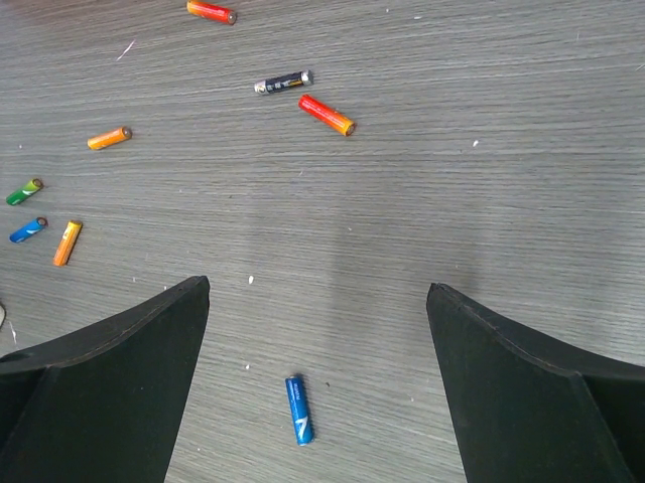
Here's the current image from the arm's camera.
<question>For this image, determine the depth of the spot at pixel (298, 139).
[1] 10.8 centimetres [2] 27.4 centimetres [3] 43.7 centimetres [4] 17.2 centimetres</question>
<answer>2</answer>
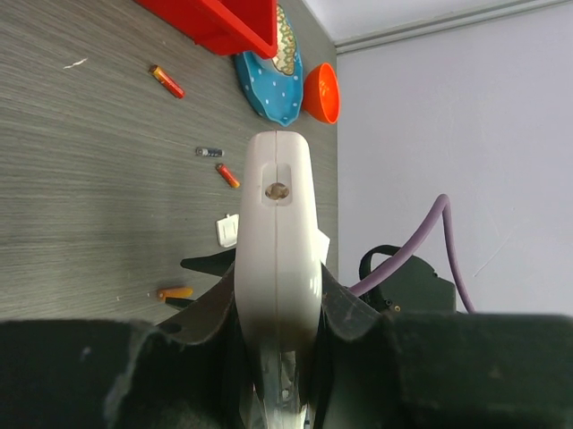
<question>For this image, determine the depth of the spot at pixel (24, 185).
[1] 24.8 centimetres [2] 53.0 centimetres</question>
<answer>1</answer>
